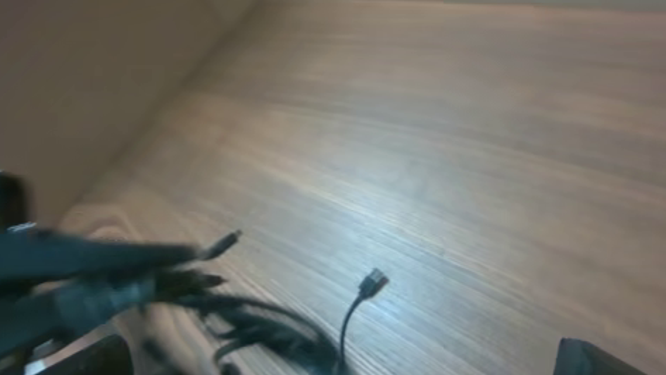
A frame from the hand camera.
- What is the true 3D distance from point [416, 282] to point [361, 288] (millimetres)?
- Roughly 64 millimeters
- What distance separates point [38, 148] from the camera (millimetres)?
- Roughly 831 millimeters
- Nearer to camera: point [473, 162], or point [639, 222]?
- Point [639, 222]
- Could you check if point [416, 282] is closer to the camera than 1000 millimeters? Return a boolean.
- True
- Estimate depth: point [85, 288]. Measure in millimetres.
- Roughly 131 millimeters
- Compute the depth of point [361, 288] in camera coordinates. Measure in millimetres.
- Roughly 503 millimeters
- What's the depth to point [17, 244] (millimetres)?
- Roughly 128 millimeters
